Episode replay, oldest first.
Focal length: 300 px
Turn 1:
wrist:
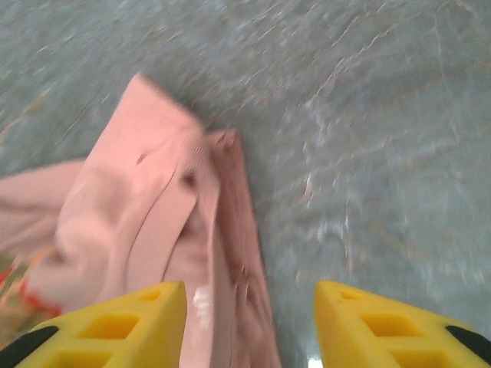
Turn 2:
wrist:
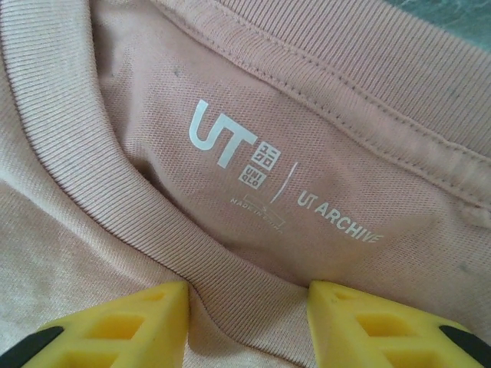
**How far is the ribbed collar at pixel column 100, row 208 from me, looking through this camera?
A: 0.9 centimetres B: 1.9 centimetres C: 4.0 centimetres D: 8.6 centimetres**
D

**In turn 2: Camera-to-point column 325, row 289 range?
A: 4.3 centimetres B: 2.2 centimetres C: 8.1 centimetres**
C

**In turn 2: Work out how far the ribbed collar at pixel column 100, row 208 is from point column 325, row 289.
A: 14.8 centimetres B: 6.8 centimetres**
B

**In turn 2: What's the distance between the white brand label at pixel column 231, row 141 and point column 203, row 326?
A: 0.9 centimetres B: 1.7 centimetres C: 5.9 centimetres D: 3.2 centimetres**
C

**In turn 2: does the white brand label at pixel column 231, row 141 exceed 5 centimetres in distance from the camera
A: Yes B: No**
A

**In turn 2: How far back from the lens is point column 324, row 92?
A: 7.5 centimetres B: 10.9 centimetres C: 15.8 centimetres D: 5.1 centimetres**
A

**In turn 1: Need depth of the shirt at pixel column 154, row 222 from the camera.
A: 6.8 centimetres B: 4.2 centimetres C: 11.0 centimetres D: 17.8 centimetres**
D

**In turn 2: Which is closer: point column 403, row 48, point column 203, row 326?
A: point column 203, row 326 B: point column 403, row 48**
B

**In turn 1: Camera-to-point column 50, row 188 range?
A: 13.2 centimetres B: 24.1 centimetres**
B

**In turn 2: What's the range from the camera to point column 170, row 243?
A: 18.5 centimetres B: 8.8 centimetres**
B

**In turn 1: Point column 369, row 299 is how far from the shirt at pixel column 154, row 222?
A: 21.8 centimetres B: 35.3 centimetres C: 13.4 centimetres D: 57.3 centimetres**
C

